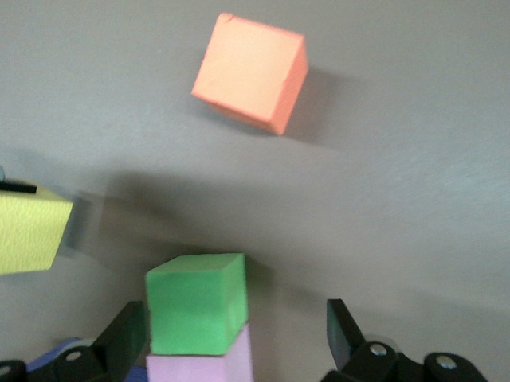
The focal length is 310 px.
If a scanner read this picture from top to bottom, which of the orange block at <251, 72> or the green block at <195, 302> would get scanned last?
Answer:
The green block.
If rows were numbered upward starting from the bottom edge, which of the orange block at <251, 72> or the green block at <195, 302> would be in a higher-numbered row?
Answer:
The orange block.
